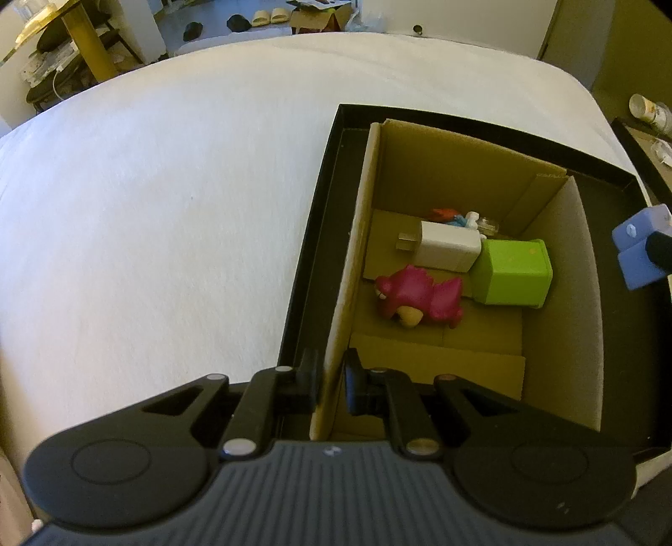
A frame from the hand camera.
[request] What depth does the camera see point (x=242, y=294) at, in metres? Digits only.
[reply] 0.240
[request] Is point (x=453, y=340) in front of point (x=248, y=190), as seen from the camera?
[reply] Yes.
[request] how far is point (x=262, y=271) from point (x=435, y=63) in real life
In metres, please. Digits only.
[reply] 0.385
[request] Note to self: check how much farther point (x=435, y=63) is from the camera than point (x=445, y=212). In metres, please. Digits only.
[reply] 0.135
